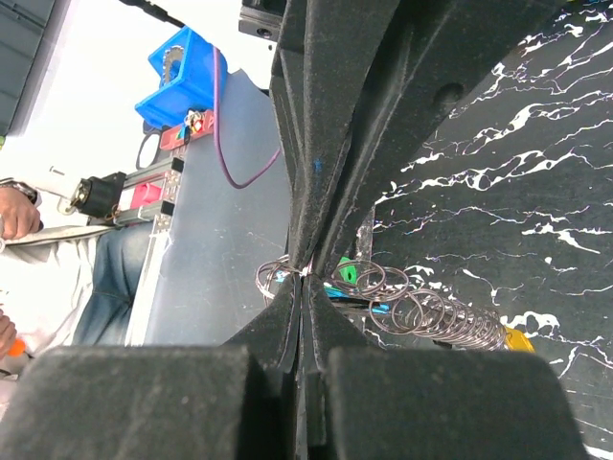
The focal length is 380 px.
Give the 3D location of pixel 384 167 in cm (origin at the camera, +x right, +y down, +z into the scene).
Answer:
(2.3, -2.0, 11.4)

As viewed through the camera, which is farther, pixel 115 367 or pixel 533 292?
pixel 533 292

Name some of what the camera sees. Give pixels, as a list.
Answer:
- keyring (271, 281)

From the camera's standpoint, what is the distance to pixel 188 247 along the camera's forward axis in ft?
2.560

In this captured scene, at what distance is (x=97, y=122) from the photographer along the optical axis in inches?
86.26

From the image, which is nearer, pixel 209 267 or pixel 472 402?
pixel 472 402

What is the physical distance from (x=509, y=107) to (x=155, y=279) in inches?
29.12

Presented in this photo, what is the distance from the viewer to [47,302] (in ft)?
3.061

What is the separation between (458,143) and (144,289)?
0.728 metres

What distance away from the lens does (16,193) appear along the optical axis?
889 mm

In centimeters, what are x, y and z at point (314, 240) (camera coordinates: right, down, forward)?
(0.3, 0.2, 13.3)

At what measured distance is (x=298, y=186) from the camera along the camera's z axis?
0.425 ft

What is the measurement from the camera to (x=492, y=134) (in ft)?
1.378

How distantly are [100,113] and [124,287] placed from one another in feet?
5.603

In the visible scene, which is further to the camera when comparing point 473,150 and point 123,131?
point 123,131

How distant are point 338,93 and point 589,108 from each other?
387mm

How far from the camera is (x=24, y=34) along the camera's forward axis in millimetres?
1929

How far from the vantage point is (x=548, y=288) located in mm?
345
